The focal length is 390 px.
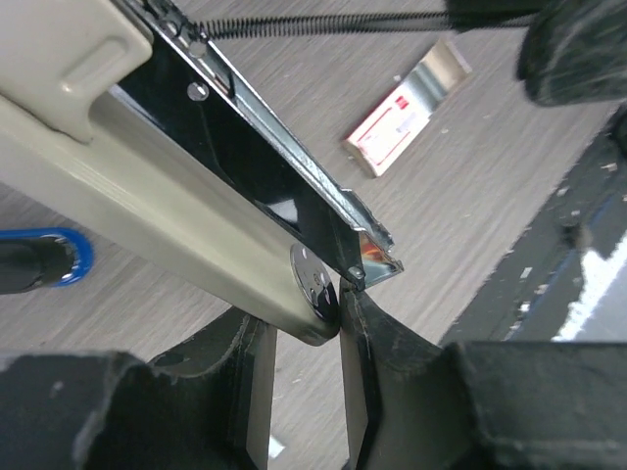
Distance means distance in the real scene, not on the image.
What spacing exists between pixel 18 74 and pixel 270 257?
0.206 feet

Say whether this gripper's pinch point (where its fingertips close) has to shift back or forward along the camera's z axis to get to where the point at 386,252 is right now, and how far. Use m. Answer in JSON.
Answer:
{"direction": "back", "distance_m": 0.030}

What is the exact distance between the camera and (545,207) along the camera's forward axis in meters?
0.379

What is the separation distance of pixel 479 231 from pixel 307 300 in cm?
28.7

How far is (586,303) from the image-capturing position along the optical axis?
40.0cm

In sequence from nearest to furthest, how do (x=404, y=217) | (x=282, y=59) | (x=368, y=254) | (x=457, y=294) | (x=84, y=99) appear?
(x=84, y=99)
(x=368, y=254)
(x=282, y=59)
(x=404, y=217)
(x=457, y=294)

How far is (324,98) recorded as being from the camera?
11.71 inches

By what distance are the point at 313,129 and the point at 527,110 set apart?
0.223m

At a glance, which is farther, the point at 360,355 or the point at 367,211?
the point at 367,211

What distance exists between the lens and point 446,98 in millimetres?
328

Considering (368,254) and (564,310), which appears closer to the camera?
(368,254)

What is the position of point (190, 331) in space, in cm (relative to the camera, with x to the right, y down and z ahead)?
(-8.7, 6.6, 26.9)

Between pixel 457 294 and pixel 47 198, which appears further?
pixel 457 294

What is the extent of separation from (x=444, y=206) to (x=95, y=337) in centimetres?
28.7

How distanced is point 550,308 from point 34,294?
437 millimetres

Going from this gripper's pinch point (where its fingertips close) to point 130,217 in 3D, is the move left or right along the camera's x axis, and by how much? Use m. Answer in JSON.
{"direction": "left", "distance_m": 0.030}

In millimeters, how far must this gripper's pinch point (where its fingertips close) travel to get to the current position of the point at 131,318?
164

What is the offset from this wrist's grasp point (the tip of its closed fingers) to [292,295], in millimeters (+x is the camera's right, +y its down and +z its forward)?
(-3, -2, -45)

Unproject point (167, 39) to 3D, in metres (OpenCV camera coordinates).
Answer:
(-0.025, -0.034, 0.065)

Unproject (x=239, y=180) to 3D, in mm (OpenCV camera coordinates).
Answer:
(-17, -13, 87)

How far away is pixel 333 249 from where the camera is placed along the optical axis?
4.34 inches

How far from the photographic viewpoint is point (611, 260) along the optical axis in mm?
411

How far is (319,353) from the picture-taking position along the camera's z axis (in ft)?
0.991

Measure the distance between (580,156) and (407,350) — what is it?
421 millimetres

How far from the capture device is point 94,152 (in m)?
0.067

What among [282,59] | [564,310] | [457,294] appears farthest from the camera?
[564,310]

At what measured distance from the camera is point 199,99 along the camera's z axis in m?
0.073
